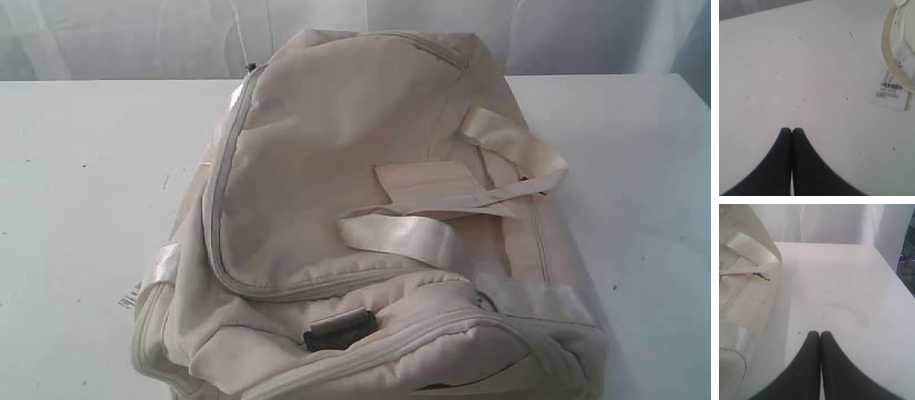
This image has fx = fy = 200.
fingertip-to-bag at (900, 53) displacement ... 0.169 meters right; 0.013 meters up; 0.210 meters forward
